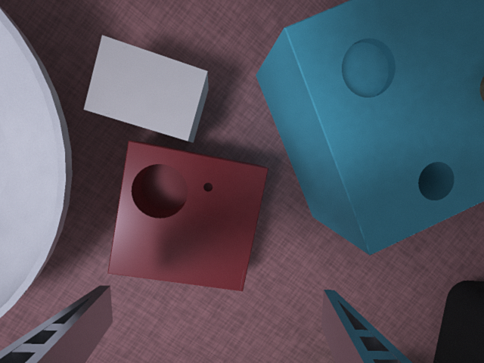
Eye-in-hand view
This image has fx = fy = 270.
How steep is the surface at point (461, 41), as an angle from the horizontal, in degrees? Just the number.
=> 0
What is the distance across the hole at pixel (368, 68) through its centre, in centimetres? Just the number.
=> 2.2
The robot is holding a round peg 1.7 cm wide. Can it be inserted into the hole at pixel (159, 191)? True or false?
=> true
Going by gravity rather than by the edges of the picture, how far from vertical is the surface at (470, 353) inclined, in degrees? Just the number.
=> 0
